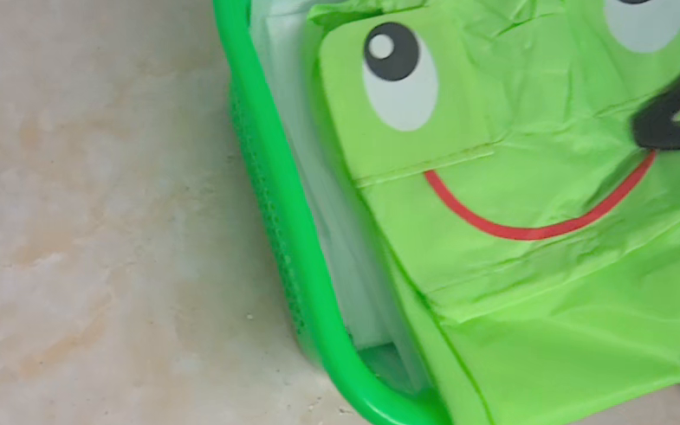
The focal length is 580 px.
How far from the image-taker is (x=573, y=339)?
0.300 m

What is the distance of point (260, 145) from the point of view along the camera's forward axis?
0.268 m

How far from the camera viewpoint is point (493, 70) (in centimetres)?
30.8

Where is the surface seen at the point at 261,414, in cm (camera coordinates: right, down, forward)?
(-4.6, 11.1, 32.4)

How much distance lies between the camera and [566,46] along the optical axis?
320mm

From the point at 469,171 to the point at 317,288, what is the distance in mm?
95

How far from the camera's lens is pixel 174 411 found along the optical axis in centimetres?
29.9

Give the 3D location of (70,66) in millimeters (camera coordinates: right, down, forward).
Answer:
(-157, -78, 325)

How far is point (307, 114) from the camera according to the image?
30.4 cm

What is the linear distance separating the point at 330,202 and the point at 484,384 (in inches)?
4.25

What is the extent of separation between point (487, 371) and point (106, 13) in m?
0.282

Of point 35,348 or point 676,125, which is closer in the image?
point 35,348

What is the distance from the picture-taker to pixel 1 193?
285 millimetres

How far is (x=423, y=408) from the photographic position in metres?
0.262

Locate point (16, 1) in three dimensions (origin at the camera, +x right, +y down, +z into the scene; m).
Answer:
(-0.185, -0.113, 0.320)

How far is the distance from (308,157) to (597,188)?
0.471 feet

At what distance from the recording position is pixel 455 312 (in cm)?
28.4

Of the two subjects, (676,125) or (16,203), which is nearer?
(16,203)

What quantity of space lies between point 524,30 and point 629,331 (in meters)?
0.144

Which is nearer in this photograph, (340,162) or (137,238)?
(340,162)
